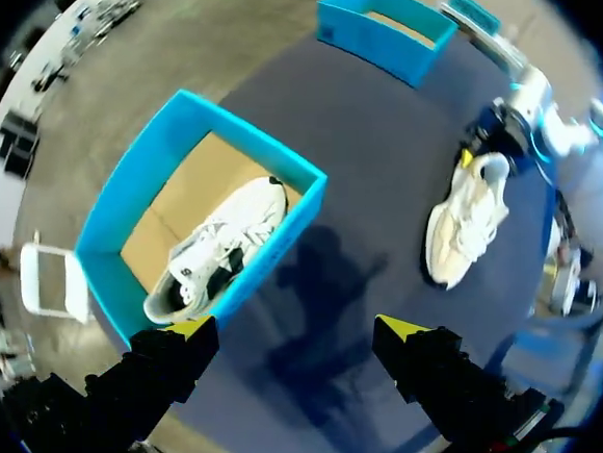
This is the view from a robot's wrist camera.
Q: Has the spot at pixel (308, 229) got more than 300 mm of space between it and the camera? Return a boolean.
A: True
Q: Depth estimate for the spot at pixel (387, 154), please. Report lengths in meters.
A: 0.398 m.
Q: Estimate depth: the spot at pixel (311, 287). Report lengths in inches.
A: 14.4 in.
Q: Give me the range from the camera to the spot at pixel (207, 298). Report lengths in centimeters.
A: 29.7 cm.
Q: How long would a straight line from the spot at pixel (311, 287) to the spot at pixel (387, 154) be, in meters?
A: 0.293 m.
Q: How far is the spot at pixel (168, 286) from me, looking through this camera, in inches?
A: 12.0 in.
